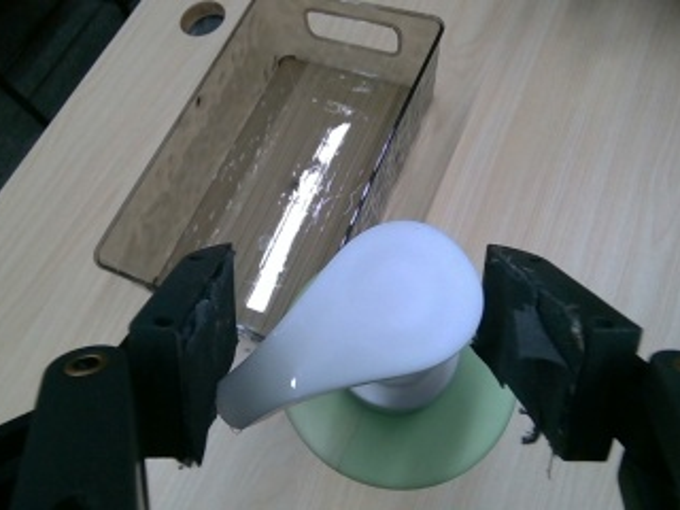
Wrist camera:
[request] Is the spot at pixel <311, 470> in excess of 10 centimeters from the lens?
[reply] yes
[request] Is the spot at pixel <630, 440> nearer the camera than the spot at pixel <32, 364> is?
[reply] yes
[request] How far is the spot at pixel <604, 311> from me, looking through this camera? Use cm. Leave out the unit.
[reply] 7.7
[request] Tell me how far it is between the spot at pixel <41, 126> and the spot at pixel <202, 28>. Use cm. Leave out the unit.
[reply] 101.3
[request] In this image, is the spot at pixel <41, 126> over 300 centimeters away from the camera?
[reply] no
[request] Give me the direct distance from the spot at pixel <630, 440> to the spot at pixel <32, 364>. Use cm. Leave out the unit.
[reply] 41.0
